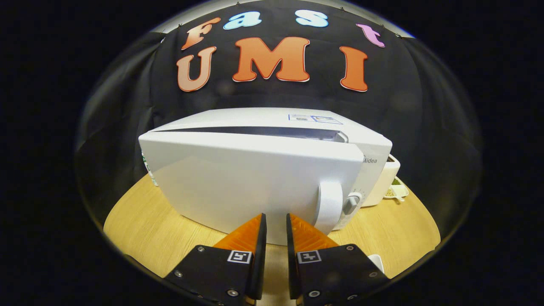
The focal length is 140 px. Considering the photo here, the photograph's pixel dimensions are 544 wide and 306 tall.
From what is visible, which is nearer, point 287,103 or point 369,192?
point 369,192

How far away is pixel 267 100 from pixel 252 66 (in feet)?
0.693

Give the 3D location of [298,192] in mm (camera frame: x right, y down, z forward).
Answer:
(22, 39, 136)

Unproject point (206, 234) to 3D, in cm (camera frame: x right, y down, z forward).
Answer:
(-15.8, 19.8, 24.2)

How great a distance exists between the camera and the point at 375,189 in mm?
277

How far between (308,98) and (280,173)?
574 mm

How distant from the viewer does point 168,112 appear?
25.93 inches

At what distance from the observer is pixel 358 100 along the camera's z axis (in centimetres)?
53.8

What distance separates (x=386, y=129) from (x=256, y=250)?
85.3cm

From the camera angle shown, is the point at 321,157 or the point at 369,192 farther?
the point at 369,192

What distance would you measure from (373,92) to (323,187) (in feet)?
2.362

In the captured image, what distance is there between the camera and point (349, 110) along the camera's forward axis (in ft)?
1.888

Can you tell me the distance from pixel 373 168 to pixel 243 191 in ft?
0.562

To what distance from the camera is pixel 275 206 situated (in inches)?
6.04

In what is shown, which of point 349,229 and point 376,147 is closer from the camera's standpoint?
point 376,147

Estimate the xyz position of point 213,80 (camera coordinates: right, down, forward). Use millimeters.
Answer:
(-322, -455, 550)

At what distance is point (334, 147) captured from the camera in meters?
0.117

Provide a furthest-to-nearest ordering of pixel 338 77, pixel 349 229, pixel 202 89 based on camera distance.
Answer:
pixel 202 89
pixel 338 77
pixel 349 229

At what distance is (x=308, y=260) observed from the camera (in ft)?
0.199

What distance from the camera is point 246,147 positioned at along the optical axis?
120mm

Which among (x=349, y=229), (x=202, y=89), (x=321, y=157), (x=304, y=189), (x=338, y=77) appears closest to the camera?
(x=321, y=157)

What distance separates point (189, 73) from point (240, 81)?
34.5 centimetres

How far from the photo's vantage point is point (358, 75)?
464 mm
